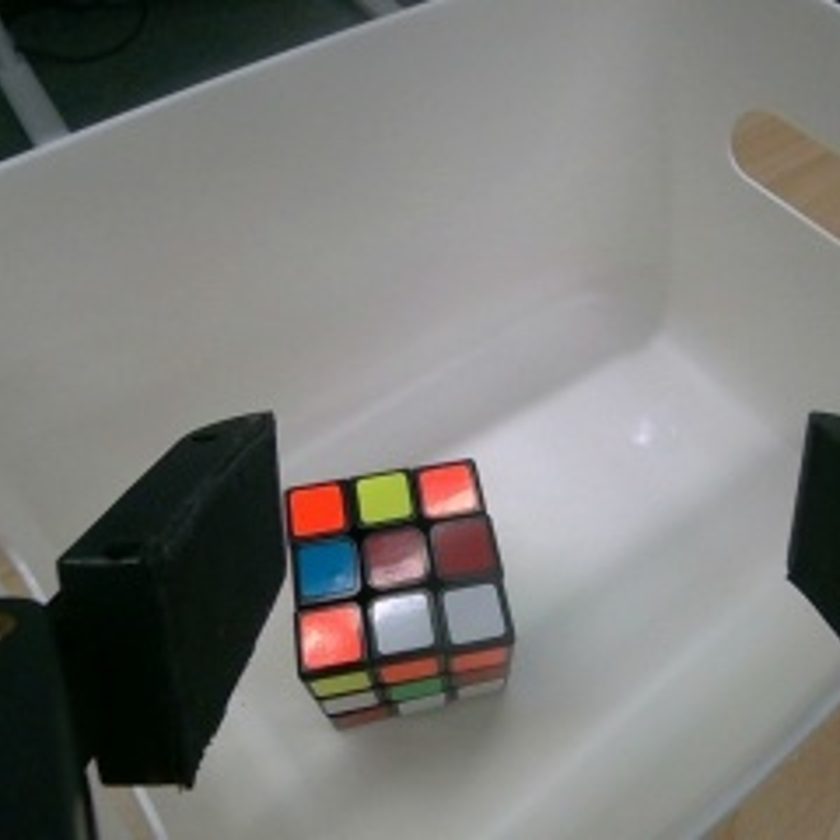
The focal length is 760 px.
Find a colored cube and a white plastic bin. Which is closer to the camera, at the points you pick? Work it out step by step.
Colored cube: at (404, 621), depth ≈ 19.7 cm
White plastic bin: at (428, 239), depth ≈ 26.5 cm
Depths: 19.7 < 26.5
Answer: colored cube
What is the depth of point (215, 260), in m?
0.21
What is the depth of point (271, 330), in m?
0.25
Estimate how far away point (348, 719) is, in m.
0.23
